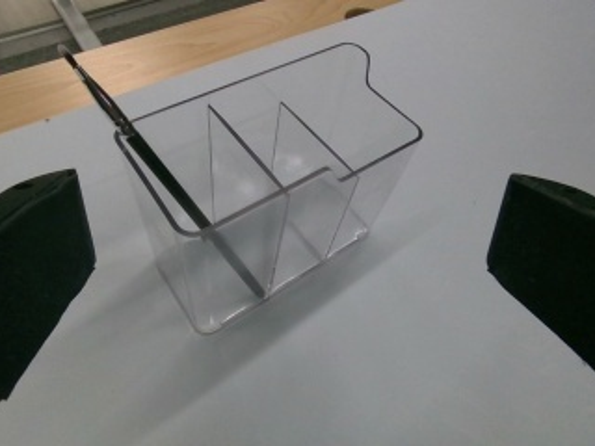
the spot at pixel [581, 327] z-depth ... 75 millimeters
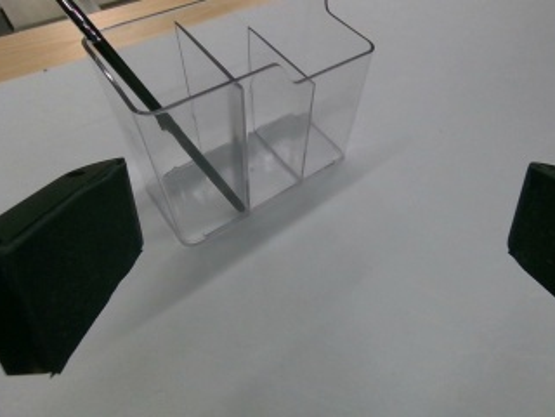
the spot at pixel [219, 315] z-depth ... 201 millimeters
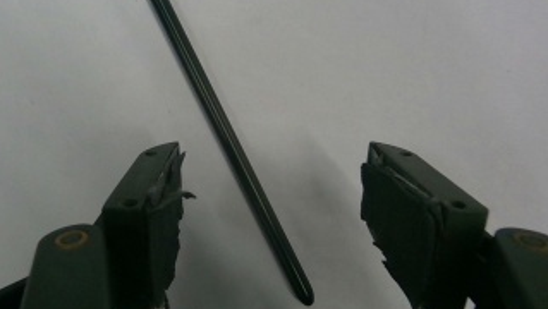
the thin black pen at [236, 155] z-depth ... 125 millimeters
